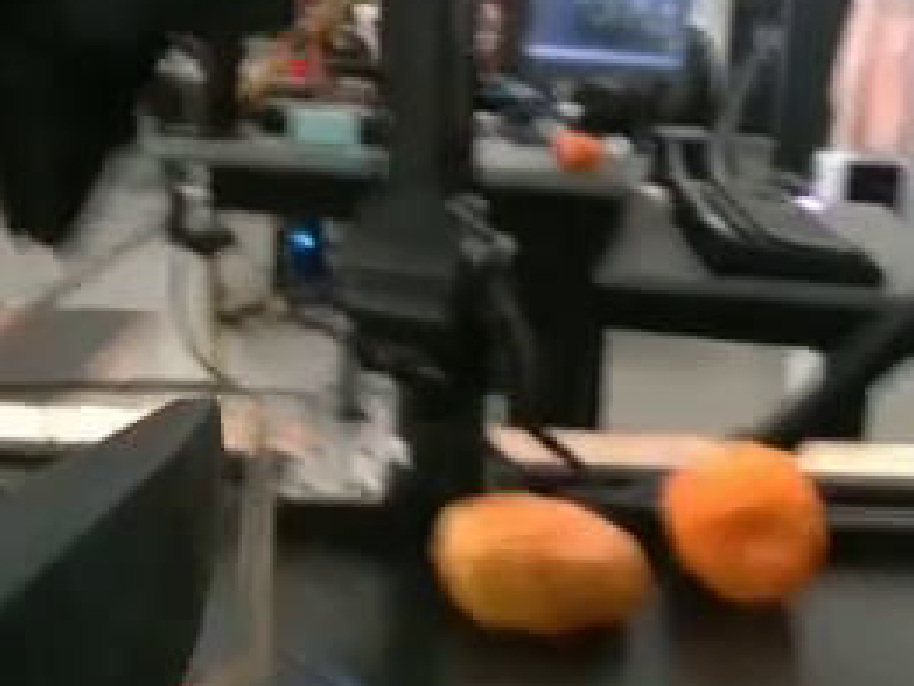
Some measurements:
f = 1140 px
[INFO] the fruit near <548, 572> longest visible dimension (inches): 4
